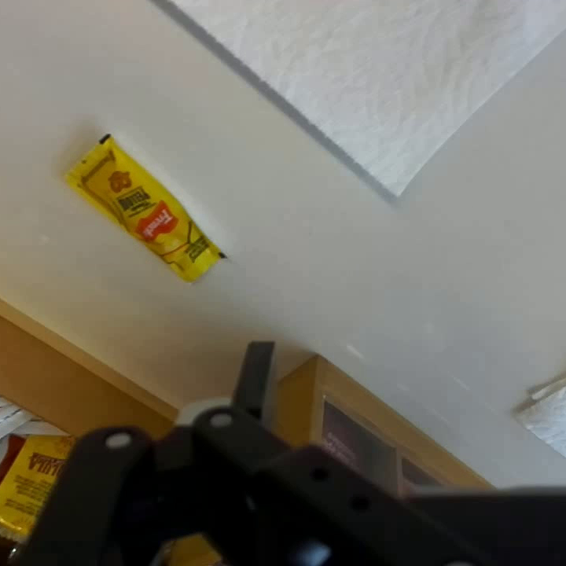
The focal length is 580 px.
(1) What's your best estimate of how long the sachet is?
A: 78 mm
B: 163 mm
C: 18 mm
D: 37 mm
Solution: A
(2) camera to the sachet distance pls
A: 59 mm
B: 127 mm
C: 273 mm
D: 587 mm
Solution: C
